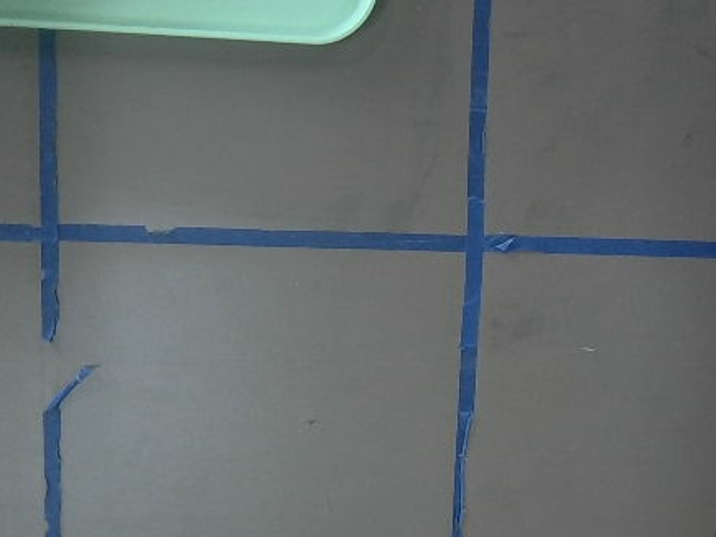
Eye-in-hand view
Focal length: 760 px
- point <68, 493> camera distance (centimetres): 46.4
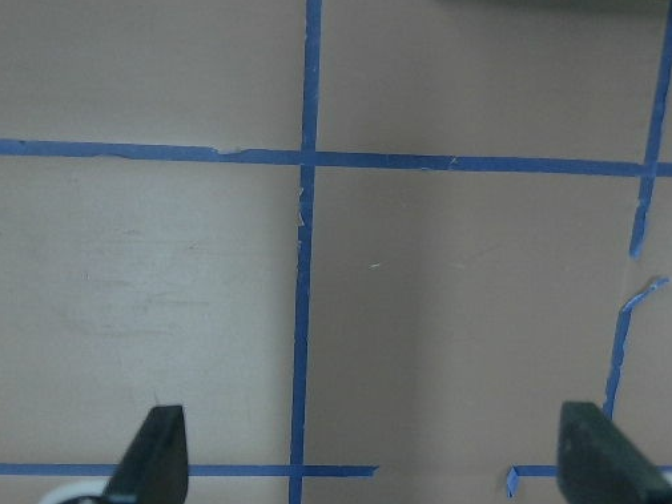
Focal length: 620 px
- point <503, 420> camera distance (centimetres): 47.3
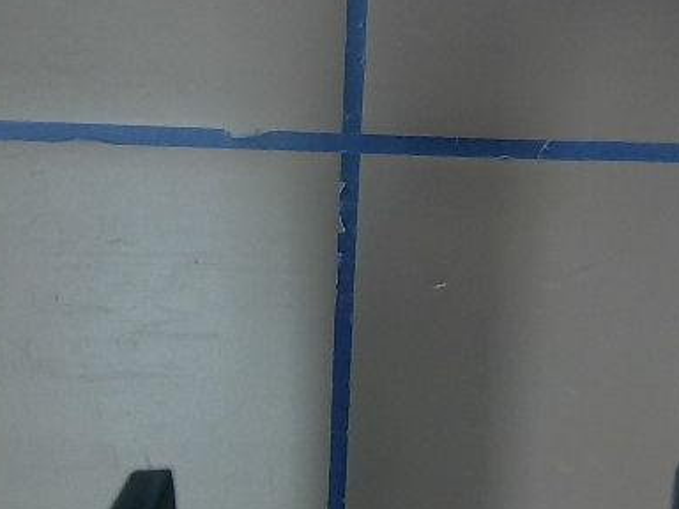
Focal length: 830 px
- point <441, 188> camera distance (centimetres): 42.7
